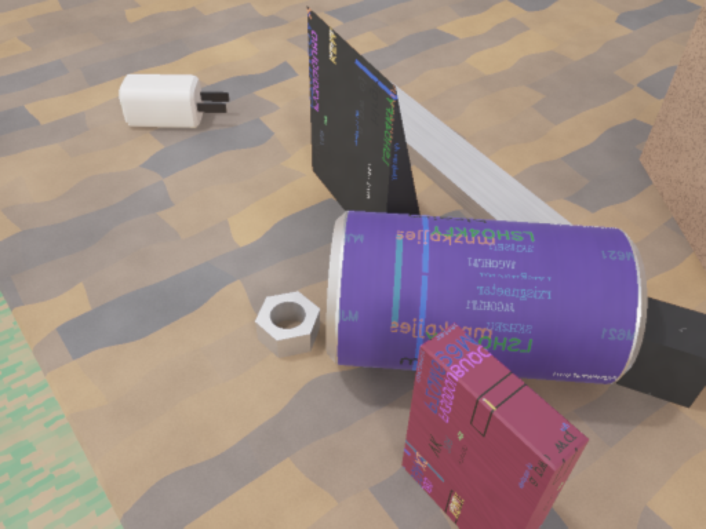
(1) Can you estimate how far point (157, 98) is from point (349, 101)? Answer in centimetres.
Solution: 15 cm
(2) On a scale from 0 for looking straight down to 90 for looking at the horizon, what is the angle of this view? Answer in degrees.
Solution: 44 deg
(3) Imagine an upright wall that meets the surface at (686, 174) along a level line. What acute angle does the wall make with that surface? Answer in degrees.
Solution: 0 deg
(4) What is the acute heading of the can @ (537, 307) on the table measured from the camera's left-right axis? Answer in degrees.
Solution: 4 deg
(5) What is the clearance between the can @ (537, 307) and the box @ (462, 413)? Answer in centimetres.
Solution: 2 cm
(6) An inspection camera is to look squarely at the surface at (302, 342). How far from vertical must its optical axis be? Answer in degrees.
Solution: 89 deg
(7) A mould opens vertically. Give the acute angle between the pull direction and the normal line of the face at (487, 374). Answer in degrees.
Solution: 0 deg
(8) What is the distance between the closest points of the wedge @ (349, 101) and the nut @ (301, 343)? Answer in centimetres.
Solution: 5 cm
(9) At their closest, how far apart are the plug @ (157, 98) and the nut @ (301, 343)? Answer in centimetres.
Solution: 16 cm
